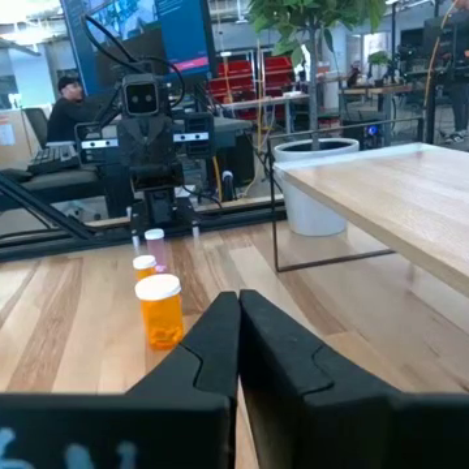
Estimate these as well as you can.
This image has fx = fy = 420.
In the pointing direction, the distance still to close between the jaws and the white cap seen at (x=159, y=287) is 283mm.
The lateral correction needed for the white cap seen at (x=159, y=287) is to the left.
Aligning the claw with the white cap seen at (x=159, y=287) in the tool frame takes 49mm to the left and 142mm down.
